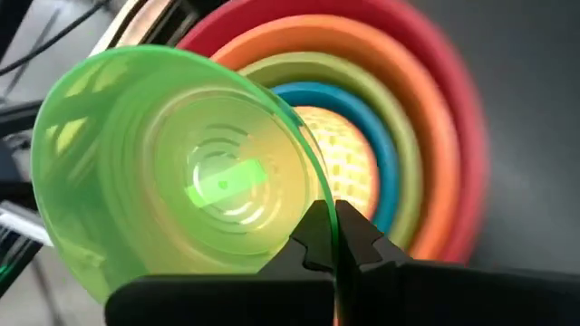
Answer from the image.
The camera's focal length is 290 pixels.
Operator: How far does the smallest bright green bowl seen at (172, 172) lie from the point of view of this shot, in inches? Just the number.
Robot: 5.7
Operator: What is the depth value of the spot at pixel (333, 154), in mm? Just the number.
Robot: 212
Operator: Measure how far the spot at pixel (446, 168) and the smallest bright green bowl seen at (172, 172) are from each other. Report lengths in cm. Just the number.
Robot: 15.6
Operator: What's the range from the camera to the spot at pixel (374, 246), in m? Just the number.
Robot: 0.068
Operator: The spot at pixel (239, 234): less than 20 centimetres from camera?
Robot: yep
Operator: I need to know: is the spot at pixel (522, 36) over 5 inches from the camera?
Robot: yep
